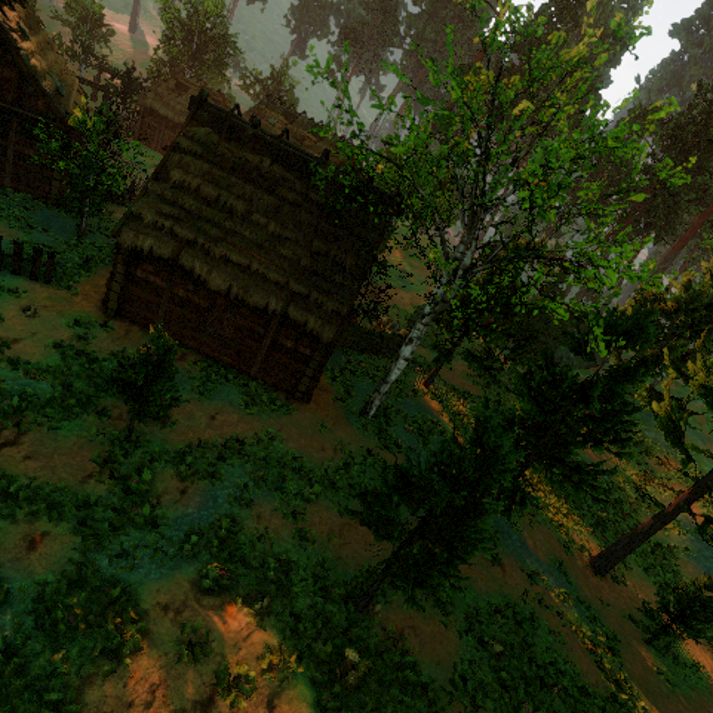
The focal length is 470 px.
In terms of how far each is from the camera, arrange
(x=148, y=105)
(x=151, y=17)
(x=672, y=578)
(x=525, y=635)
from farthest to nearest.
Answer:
1. (x=151, y=17)
2. (x=148, y=105)
3. (x=672, y=578)
4. (x=525, y=635)

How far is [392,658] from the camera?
423 inches

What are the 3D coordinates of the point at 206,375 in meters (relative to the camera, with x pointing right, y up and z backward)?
(-5.50, -0.73, -17.01)

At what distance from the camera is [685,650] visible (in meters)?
18.6

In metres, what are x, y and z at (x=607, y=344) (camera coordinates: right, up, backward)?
(6.32, 0.27, -12.44)

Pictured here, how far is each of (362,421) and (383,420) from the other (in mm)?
1215

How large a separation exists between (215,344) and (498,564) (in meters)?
12.7

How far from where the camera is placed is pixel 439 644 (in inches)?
467

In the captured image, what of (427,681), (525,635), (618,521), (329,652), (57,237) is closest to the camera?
(329,652)

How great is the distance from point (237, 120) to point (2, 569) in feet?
53.5

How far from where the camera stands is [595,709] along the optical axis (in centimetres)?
1262

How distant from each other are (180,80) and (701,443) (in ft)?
169

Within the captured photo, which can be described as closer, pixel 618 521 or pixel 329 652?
pixel 329 652

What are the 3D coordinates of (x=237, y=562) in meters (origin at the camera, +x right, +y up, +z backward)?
(-2.91, -5.04, -11.14)

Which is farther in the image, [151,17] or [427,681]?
[151,17]

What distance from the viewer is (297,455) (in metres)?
15.6

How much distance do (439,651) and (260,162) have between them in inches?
667

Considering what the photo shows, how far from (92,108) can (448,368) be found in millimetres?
42439

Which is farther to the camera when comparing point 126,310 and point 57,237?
point 57,237

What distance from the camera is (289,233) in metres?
17.5

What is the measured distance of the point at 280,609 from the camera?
10582mm

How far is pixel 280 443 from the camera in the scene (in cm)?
1576

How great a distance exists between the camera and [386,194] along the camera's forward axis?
62.3ft
